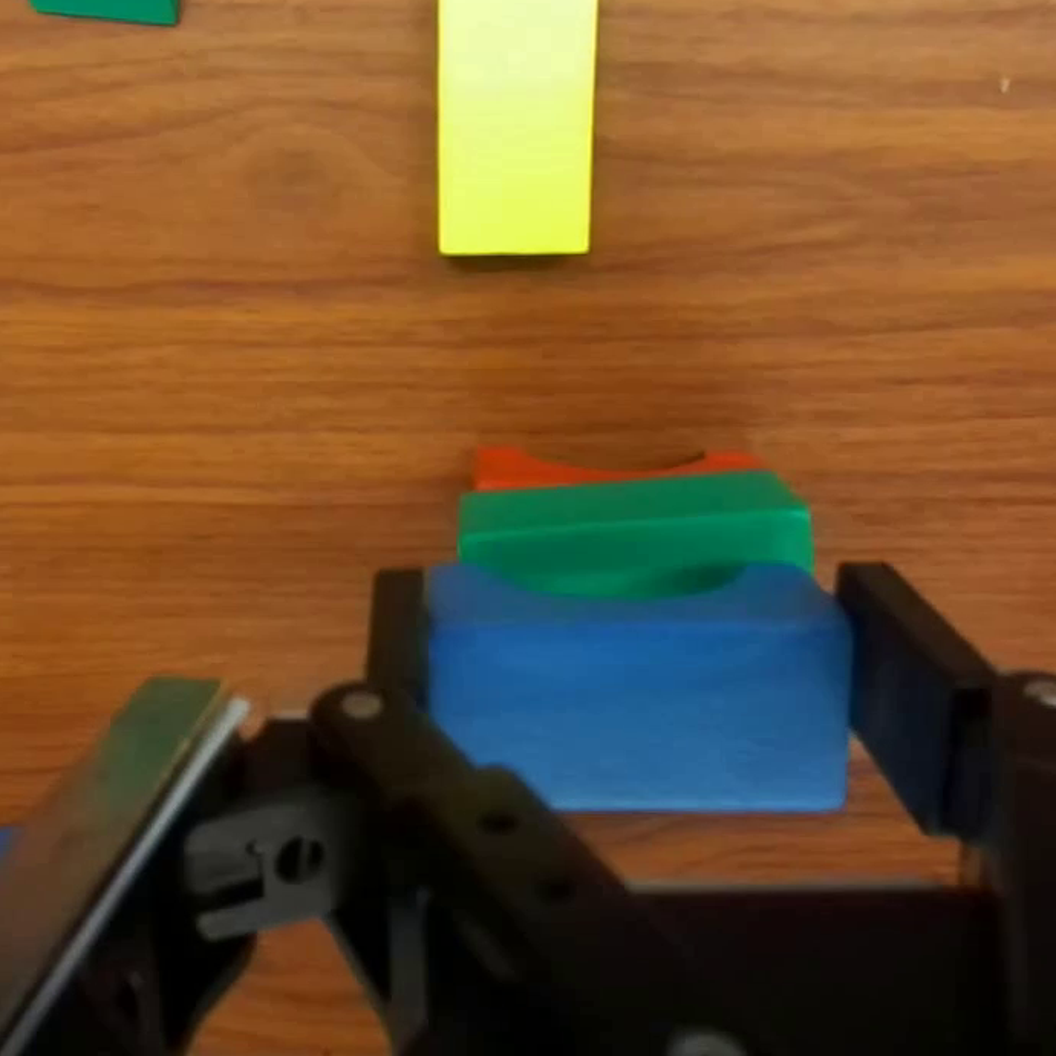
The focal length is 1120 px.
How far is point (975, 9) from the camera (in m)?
0.222
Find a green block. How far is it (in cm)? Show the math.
Position in the image: (654, 537)
Opposite edges: (458, 554), (810, 525)
Span in pixels = sqrt((810 - 458)^2 + (554 - 525)^2) = 353 px
Physical span: about 5.6 cm
Distance from the camera = focal length * physical span / span in pixels = 1120 * 5.6 / 353 = 17.8 cm
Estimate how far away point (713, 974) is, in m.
0.084
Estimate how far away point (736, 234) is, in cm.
23.7
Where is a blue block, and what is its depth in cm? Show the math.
Position in the image: (660, 706)
Opposite edges: (638, 602), (638, 810)
Span in pixels = 810 - 602 = 208 px
Physical span: about 3.0 cm
Distance from the camera = focal length * physical span / span in pixels = 1120 * 3.0 / 208 = 16.2 cm
